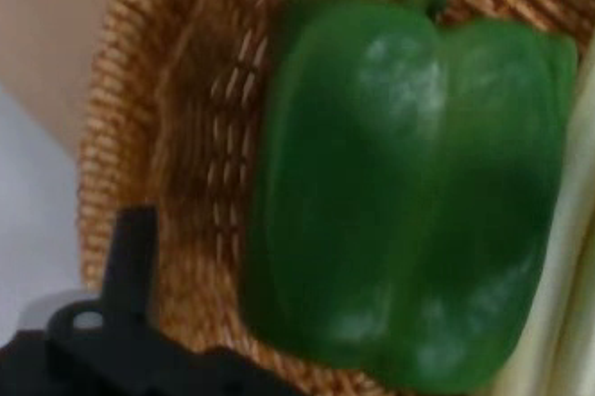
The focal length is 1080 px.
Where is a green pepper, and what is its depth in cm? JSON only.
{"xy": [405, 183], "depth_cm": 20.9}
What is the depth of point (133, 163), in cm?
22.5
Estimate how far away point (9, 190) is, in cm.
30.5
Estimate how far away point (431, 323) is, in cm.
21.4
